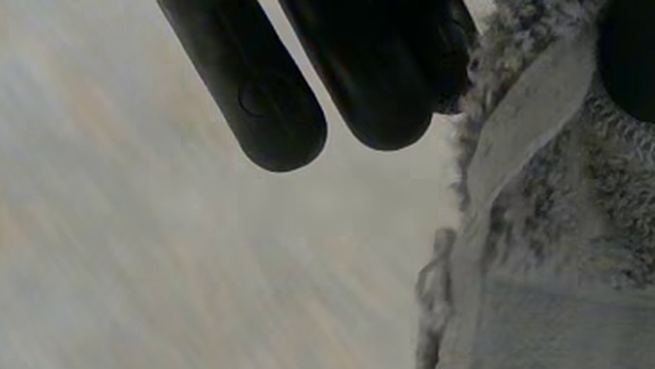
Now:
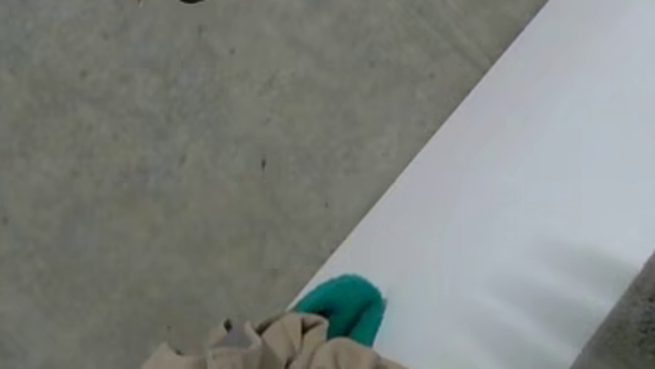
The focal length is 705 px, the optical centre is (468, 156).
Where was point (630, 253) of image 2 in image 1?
out of view
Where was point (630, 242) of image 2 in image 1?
out of view
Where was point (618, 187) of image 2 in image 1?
out of view
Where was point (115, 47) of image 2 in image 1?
[362, 242]
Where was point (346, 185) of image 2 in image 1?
out of view
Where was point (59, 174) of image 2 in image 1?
out of view
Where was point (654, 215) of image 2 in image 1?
out of view
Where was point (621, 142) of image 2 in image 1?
out of view
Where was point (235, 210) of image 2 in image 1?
out of view
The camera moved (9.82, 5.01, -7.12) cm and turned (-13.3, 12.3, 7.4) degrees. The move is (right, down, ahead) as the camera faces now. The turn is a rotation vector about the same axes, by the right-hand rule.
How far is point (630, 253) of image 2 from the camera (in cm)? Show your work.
Match in image 1: out of view, so can't triangulate
Estimated depth ≈ 31.2 cm
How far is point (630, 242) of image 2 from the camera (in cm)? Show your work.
Match in image 1: out of view, so can't triangulate
Estimated depth ≈ 31.7 cm
